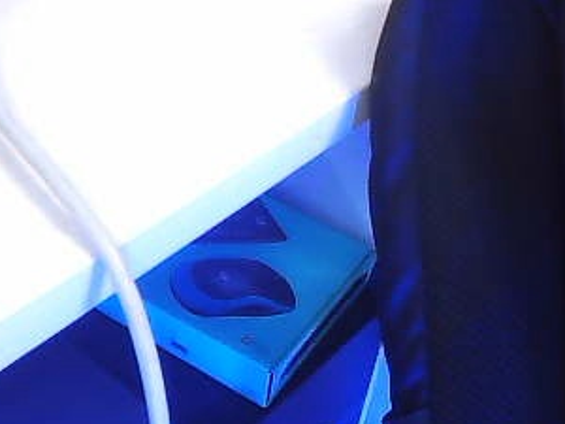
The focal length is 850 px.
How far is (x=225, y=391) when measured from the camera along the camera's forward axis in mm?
641

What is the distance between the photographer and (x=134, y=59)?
390mm

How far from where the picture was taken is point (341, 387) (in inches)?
29.19

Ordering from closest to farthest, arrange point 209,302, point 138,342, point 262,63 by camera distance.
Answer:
point 138,342, point 262,63, point 209,302

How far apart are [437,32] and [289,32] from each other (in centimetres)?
8.3

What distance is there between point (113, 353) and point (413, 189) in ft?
1.199

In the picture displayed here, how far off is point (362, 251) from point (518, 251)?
1.070 ft

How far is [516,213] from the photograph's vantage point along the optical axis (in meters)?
0.383

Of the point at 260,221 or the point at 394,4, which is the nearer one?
the point at 394,4

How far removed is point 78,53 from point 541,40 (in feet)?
0.678

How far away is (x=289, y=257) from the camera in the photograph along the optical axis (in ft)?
2.267

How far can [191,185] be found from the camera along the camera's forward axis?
13.24 inches

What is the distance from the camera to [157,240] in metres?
0.324

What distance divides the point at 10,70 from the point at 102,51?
41 millimetres

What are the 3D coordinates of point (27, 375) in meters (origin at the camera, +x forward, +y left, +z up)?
(0.752, 0.217, -0.140)

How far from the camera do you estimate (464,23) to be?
0.376 meters

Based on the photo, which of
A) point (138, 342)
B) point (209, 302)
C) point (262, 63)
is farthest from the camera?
point (209, 302)

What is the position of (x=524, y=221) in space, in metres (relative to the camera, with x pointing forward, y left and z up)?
(0.383, -0.110, -0.004)

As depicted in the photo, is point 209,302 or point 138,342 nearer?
point 138,342

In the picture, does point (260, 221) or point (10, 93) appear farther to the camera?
point (260, 221)

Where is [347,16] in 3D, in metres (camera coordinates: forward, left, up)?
(0.445, -0.034, 0.103)

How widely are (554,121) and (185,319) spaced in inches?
13.30

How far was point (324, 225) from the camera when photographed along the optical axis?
2.369 feet
